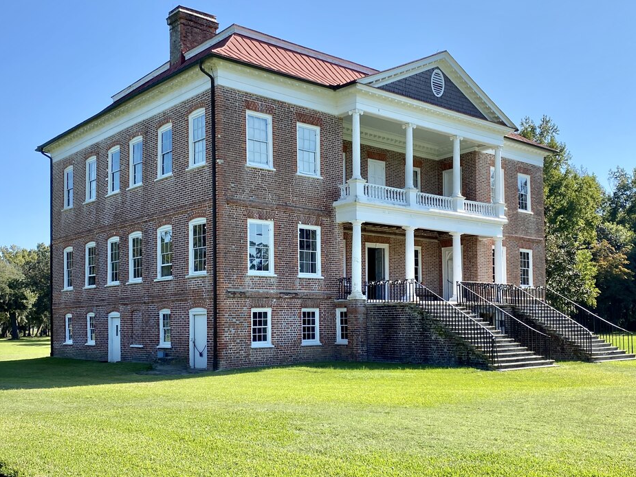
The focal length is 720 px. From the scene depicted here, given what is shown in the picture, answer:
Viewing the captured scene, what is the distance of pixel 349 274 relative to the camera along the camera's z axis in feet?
83.3

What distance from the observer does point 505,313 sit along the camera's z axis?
76.5 feet

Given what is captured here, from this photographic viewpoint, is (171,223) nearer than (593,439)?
No

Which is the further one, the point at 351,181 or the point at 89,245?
the point at 89,245

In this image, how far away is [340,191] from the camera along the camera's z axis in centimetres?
2404

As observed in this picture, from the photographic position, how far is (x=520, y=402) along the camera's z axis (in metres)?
12.1

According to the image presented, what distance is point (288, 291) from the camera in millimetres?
22482

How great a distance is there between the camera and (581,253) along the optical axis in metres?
43.9

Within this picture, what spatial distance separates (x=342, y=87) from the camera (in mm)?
23461

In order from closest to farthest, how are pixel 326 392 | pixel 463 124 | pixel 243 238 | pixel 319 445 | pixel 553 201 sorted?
1. pixel 319 445
2. pixel 326 392
3. pixel 243 238
4. pixel 463 124
5. pixel 553 201

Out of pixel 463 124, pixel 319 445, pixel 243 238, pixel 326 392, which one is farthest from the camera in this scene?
pixel 463 124

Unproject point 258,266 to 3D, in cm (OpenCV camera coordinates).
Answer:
(-182, 86, 2204)

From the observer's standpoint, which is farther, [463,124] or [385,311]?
[463,124]

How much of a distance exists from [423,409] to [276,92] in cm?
1386

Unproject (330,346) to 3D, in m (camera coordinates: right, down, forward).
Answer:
(0.40, 3.53, 23.31)

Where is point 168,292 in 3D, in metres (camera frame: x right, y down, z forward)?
(-4.90, 1.76, 23.46)

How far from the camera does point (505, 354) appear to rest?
19950mm

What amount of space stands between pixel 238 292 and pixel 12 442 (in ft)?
41.1

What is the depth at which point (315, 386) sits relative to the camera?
15202mm

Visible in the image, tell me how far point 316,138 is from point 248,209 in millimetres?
3753

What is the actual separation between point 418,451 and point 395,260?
785 inches

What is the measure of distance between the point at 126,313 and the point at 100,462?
18.9 metres

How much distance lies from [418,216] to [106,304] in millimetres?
12262
